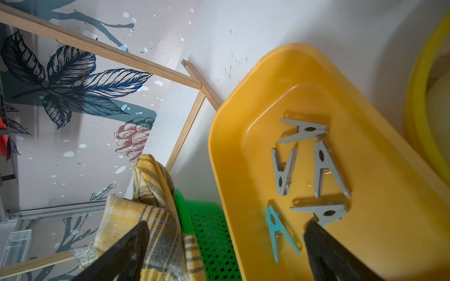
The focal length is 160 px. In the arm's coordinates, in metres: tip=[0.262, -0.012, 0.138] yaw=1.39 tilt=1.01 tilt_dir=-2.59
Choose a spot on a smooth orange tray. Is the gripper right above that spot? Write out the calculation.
Smooth orange tray: at (243, 170)
Spot straight below the gripper: (305, 206)
Error right in the image ≈ -0.081 m
Error up in the image ≈ 0.037 m
Image right, in the arm's axes = (cos(yaw), sin(yaw)) = (cos(1.39), sin(1.39)) = (0.180, 0.984)
Image up, in the arm's axes = (-sin(yaw), cos(yaw)) = (-0.984, 0.180)
Move = error right · image right + error up · image up = -0.081 · (0.180, 0.984) + 0.037 · (-0.984, 0.180) = (-0.051, -0.073) m
Target = tip + move = (0.262, -0.012) + (-0.051, -0.073) = (0.211, -0.085) m
Length of the move = √((-0.051)² + (-0.073)²) = 0.089 m
Lined up (within 0.02 m)? 0.089 ≥ 0.02, so no
